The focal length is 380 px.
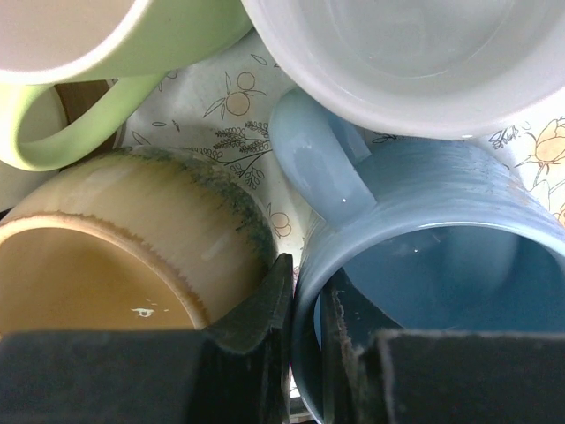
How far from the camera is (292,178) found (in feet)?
0.35

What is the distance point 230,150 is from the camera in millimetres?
189

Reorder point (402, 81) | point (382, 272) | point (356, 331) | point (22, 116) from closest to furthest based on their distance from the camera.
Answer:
point (356, 331), point (22, 116), point (402, 81), point (382, 272)

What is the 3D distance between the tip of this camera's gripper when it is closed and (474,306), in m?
0.08

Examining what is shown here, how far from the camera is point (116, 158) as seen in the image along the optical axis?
0.457ft

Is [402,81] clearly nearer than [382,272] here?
Yes

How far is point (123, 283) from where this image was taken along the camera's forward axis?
0.19 metres

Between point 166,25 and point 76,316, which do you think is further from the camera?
point 76,316

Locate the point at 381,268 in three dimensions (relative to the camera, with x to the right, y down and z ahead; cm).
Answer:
(4.7, 2.7, 17.8)

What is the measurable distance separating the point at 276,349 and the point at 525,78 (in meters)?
0.08

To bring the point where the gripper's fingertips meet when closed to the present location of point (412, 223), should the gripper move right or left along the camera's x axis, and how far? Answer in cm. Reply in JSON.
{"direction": "right", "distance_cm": 2.2}

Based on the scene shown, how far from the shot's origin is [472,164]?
0.13 metres

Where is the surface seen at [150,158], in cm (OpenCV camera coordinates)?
(-4.8, -1.9, 14.3)

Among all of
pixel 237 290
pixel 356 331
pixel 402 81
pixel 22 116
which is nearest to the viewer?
pixel 356 331

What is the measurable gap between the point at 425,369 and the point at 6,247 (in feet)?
0.46

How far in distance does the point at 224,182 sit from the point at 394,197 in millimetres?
68

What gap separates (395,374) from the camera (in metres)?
0.03

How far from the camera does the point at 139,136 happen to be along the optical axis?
19.9 cm

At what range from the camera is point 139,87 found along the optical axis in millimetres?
144

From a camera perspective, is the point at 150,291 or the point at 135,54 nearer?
the point at 135,54

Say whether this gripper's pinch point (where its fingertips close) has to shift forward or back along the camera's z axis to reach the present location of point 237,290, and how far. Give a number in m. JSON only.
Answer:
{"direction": "back", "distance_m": 0.019}

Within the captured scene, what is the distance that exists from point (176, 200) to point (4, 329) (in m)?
0.08

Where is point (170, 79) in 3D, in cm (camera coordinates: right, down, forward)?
(-5.2, -6.2, 18.3)

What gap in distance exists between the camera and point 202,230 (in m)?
0.13

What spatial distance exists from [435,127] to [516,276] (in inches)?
4.23

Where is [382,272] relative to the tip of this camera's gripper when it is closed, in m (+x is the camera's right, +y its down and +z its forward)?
(0.037, 0.009, 0.029)

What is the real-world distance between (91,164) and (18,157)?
0.076 feet
